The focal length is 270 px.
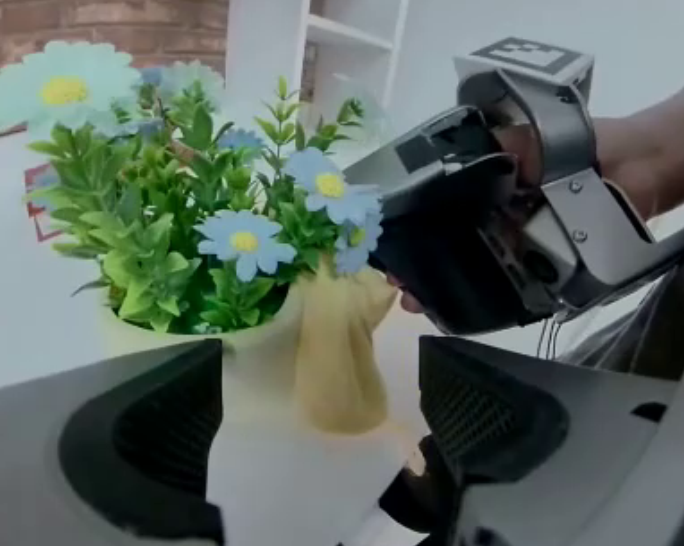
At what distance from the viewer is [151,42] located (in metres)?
0.33

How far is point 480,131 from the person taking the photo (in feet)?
0.37

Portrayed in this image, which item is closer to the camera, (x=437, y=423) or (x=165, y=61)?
(x=437, y=423)

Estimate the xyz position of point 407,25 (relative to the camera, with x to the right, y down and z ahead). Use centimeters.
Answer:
(16.5, -56.2, 45.6)

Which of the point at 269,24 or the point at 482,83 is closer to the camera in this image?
the point at 482,83

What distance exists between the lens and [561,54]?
0.10m

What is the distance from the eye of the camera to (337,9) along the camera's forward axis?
45.7cm

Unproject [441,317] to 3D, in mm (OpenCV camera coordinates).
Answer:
(53, 25, 145)

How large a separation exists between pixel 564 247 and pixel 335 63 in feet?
2.26

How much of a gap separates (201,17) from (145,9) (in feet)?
0.41

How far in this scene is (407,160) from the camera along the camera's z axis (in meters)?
0.11

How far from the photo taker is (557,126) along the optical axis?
0.270 feet

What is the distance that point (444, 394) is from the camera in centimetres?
8.1

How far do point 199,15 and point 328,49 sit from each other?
0.32 meters

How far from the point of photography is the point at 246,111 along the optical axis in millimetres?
440

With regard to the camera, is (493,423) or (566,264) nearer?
(493,423)

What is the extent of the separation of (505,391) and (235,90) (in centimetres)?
59.6

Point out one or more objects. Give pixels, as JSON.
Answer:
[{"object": "flower pot", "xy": [253, 355]}]
